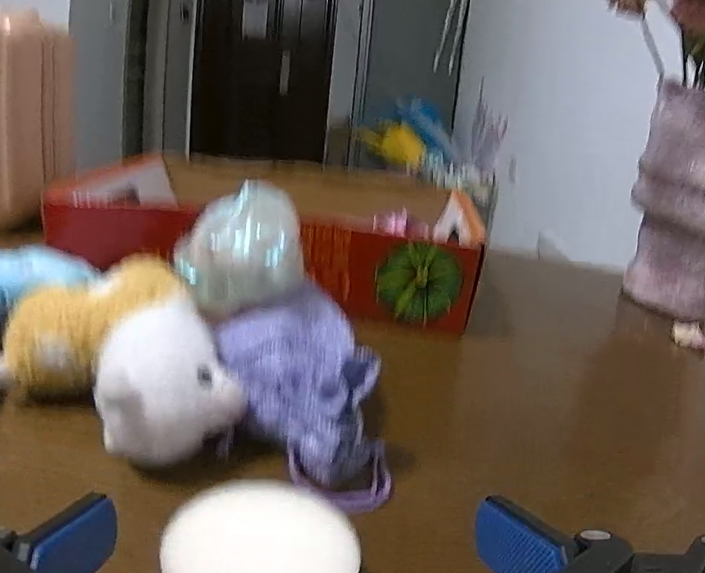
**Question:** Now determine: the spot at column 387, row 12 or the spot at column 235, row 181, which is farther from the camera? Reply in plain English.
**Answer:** It's the spot at column 387, row 12.

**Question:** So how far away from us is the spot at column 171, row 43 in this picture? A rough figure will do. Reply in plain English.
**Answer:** I'd estimate 3.9 meters.

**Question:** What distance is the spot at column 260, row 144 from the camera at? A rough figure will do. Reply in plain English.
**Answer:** It's 4.7 meters away.

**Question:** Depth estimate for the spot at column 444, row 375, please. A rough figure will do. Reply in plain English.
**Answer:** 0.3 meters from the camera.

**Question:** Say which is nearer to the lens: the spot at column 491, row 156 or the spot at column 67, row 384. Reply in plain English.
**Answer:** It's the spot at column 67, row 384.

